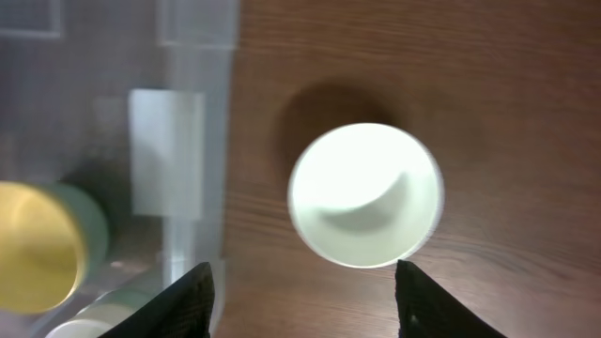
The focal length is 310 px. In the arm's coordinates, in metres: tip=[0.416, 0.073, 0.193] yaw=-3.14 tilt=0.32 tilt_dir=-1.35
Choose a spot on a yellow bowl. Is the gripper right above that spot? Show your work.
Yellow bowl: at (44, 235)
Where the gripper would land: (313, 180)
Gap right in the picture ≈ -0.270 m
Gap up in the picture ≈ -0.060 m
Picture right, in the arm's axes = (cos(yaw), sin(yaw)) = (cos(-3.14), sin(-3.14)) = (-1.000, -0.002)
Picture up, in the arm's axes = (-sin(yaw), cos(yaw)) = (0.002, -1.000)
Move = gap right × picture right + gap up × picture up = -0.270 × (-1.000, -0.002) + (-0.060) × (0.002, -1.000) = (0.270, 0.061) m
Target = tip + move = (0.416, 0.073) + (0.270, 0.061) = (0.686, 0.134) m
Length of the move = √(0.270² + 0.061²) = 0.277 m
Lined up (within 0.02 m)? 0.277 ≥ 0.02, so no
